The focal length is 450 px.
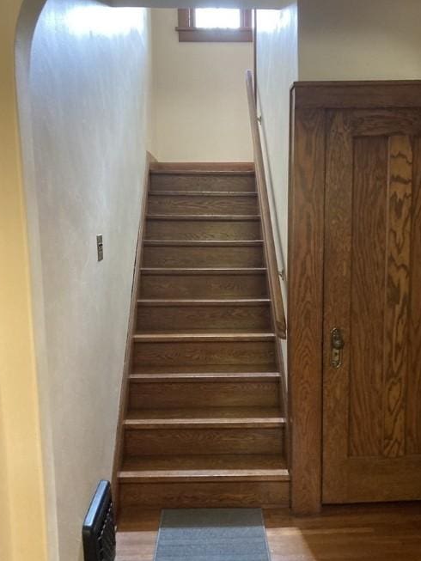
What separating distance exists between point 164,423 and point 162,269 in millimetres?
1150

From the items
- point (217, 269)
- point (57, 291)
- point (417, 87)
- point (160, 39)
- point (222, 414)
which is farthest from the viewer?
point (160, 39)

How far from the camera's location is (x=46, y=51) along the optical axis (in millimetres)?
1407

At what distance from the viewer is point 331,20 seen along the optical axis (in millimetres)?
1945

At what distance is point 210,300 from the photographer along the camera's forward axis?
9.92ft

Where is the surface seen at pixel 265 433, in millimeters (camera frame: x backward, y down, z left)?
(-2380, 813, -295)

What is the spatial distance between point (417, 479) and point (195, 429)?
1136mm

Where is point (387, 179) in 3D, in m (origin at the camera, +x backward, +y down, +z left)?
(-2.04, -0.46, -0.81)

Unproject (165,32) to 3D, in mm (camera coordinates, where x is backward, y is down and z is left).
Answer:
(-4761, -2586, 469)

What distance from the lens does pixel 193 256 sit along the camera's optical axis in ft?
11.0

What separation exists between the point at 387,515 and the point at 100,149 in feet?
7.27

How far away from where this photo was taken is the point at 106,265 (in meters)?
2.15

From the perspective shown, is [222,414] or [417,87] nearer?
[417,87]

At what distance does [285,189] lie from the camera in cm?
238

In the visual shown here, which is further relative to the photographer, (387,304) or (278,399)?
(278,399)

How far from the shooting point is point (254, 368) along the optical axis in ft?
8.86

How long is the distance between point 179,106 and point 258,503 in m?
3.98

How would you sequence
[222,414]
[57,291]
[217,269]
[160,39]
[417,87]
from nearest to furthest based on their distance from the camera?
[57,291], [417,87], [222,414], [217,269], [160,39]

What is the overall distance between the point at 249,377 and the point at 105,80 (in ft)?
5.68

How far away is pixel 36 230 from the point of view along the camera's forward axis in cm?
128

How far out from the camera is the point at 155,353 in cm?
273

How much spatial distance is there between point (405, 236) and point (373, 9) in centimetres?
99

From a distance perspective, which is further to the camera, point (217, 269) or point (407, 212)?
point (217, 269)
